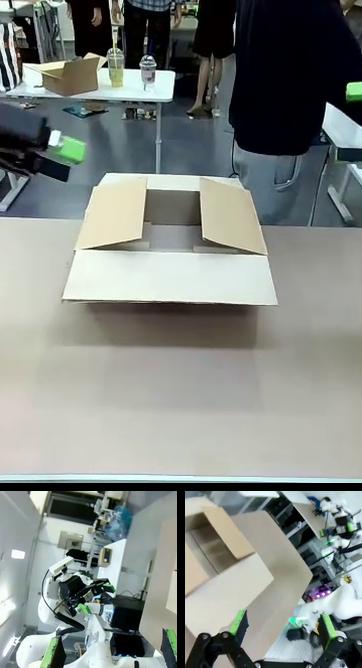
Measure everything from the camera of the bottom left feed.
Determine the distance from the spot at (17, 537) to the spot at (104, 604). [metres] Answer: 2.257 m.
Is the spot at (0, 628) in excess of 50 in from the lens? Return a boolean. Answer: True
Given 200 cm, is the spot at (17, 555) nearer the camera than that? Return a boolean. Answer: False
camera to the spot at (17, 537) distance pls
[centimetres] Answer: 327.9 cm.
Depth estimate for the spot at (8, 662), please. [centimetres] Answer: 334.4 cm.
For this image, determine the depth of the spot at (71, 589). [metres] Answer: 0.544 m.
